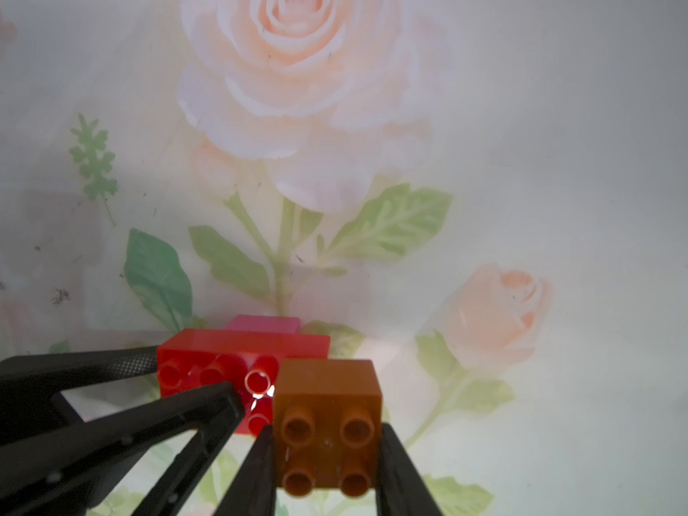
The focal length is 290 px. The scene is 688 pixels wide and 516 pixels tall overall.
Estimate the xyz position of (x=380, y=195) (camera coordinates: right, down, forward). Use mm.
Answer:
(16, -26, 132)

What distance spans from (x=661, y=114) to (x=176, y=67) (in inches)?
7.99

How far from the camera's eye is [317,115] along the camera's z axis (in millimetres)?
128

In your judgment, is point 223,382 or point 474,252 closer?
point 223,382

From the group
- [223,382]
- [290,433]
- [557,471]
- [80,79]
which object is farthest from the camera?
[557,471]

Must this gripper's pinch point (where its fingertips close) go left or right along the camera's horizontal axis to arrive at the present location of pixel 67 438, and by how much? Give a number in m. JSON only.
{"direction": "left", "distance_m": 0.070}

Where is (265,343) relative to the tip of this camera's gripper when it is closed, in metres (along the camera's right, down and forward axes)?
(-0.026, -0.023, 0.018)

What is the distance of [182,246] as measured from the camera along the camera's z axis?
0.137 metres

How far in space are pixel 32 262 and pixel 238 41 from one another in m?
0.147

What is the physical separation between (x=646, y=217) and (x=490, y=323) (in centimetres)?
7.5

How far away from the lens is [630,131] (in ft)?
0.420

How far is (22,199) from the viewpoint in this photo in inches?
5.32

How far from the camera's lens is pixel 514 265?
136mm

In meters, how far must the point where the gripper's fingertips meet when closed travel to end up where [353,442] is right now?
0.018

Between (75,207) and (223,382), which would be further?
(75,207)

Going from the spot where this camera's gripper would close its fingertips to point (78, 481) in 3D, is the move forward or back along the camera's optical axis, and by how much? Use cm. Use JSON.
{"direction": "back", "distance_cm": 2.3}

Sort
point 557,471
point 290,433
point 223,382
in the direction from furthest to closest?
point 557,471
point 223,382
point 290,433

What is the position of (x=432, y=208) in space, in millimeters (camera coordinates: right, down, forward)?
(39, -20, 133)

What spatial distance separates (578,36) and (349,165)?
0.328 ft

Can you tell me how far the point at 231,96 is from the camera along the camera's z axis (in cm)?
12.8

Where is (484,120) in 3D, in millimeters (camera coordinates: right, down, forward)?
(59, -54, 128)

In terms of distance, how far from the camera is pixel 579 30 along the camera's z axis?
12.4 cm

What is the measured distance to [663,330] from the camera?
13.8 cm

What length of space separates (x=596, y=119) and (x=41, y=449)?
21.6 cm

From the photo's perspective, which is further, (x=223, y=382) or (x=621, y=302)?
(x=621, y=302)

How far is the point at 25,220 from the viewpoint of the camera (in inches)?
5.37

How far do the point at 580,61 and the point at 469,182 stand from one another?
0.192 feet
